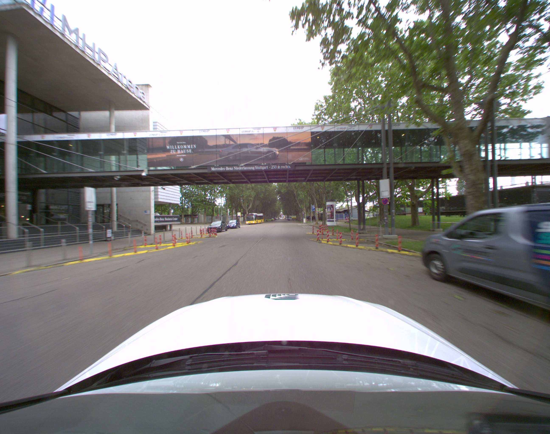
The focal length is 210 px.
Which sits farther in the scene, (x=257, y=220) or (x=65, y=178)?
(x=257, y=220)

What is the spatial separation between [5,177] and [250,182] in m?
17.3

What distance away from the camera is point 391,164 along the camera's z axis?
1385 cm

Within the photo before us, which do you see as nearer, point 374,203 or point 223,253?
point 223,253

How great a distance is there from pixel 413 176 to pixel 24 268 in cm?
2558

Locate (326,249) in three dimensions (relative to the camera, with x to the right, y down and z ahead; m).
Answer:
(2.24, 1.59, 9.75)

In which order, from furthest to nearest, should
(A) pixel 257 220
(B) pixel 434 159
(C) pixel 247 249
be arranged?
(A) pixel 257 220 → (B) pixel 434 159 → (C) pixel 247 249

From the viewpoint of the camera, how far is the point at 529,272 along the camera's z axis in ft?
10.4

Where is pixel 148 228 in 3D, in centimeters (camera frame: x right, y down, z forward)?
(-1511, 152, 2383)

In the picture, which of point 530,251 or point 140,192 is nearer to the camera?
point 530,251

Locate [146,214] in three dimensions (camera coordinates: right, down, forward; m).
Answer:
(-15.33, -0.19, 23.89)

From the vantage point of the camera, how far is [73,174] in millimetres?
14424

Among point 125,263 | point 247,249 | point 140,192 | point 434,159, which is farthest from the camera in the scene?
point 140,192

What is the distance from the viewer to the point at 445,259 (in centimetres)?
478

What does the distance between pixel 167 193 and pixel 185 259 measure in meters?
24.8

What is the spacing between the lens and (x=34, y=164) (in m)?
15.1

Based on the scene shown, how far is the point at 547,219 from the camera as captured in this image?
3041 mm

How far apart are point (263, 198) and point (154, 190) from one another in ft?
169

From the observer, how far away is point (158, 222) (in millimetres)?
27325

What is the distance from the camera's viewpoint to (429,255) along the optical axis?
538cm

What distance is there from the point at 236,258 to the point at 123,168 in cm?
1311

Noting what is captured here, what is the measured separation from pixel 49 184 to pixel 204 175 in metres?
13.1

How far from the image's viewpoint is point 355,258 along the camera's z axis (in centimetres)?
765
